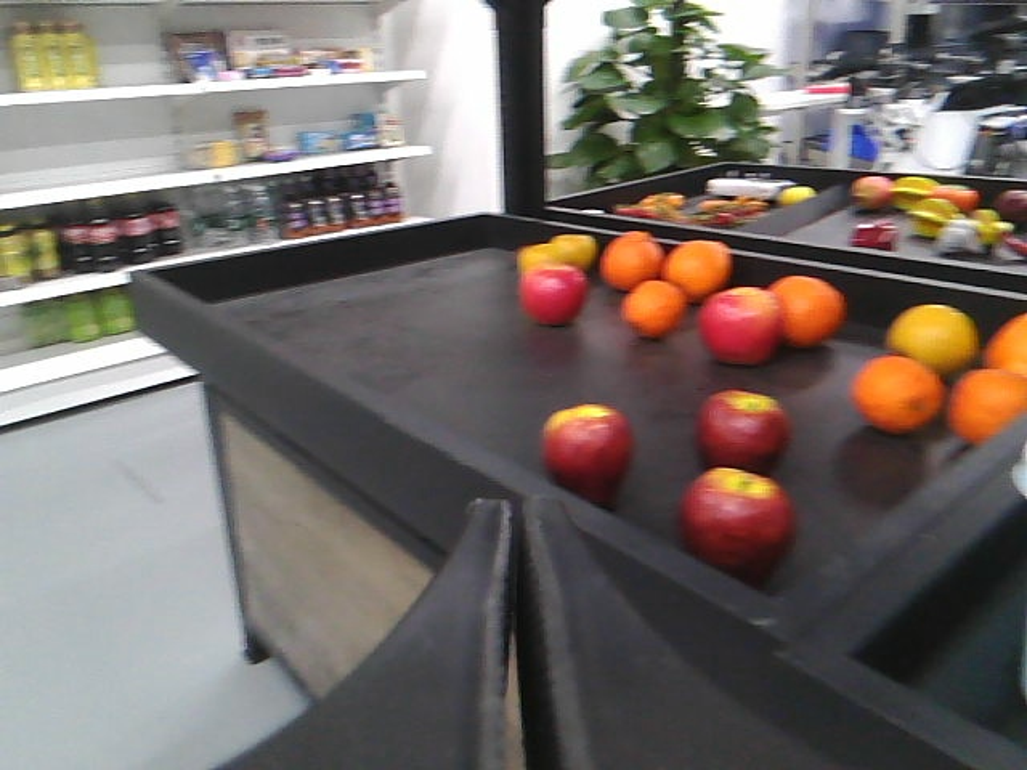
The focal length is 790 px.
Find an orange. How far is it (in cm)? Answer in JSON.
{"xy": [896, 393], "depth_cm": 73.6}
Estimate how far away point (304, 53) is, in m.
3.108
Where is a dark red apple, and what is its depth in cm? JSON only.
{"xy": [743, 429], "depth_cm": 64.5}
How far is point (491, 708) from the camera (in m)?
0.068
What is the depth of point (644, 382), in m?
0.916
